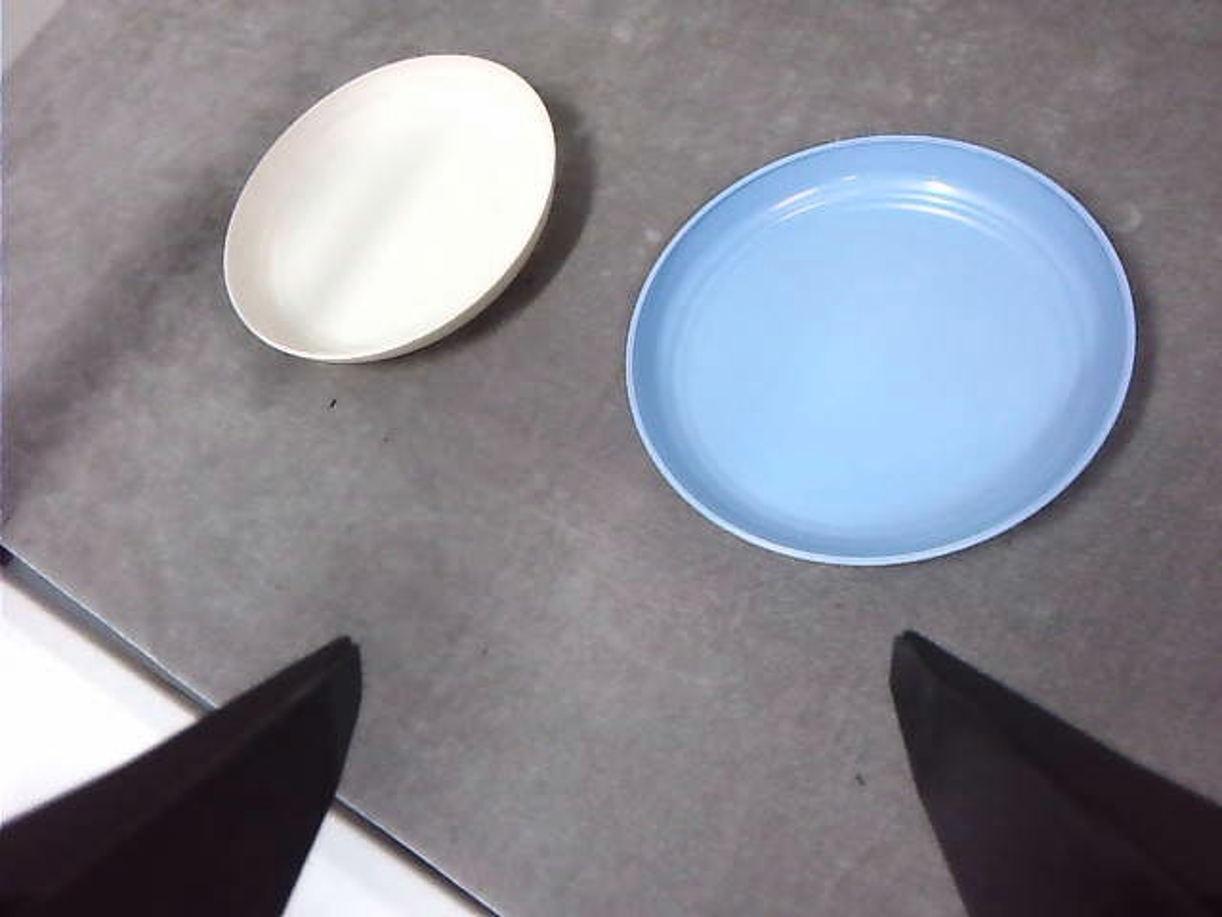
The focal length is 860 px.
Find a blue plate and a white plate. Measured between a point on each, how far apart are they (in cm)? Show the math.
Blue plate: pixel (884, 335), depth ≈ 37.3 cm
White plate: pixel (392, 211), depth ≈ 49.4 cm
Difference across the image ≈ 26.1 cm
Depth difference = 49.4 − 37.3 = 12.1 cm
Total distance = √(difference across the image² + depth difference²) = √(26.1² + 12.1²) = 28.8 cm
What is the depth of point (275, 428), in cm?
46.1
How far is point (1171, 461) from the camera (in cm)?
32.4
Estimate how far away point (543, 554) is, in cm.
38.5
